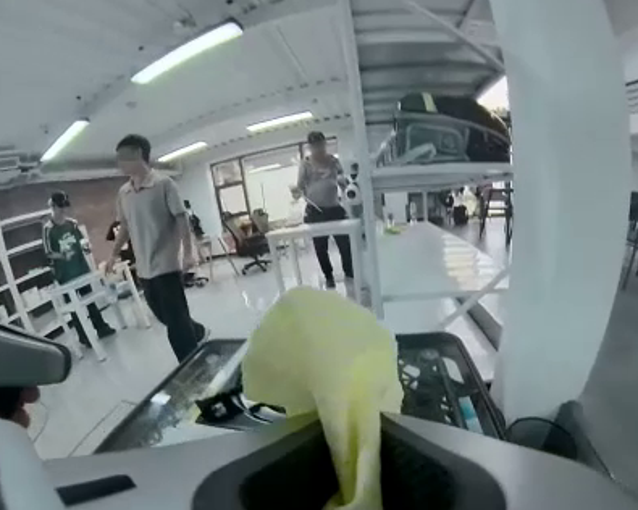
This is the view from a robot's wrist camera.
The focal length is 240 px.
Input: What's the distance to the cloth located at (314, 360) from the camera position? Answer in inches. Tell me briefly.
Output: The estimated depth of the cloth located at (314, 360) from the camera is 3.6 in.
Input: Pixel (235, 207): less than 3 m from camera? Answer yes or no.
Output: No.
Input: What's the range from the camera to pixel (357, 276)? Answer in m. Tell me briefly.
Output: The camera sees pixel (357, 276) at a depth of 2.247 m.
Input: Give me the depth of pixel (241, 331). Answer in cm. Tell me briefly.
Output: Pixel (241, 331) has a depth from the camera of 210.7 cm.
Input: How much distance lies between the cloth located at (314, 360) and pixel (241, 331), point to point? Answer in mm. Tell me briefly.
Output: The distance separating the cloth located at (314, 360) and pixel (241, 331) is roughly 2228 mm.
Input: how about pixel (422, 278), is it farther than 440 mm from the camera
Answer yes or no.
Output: Yes.
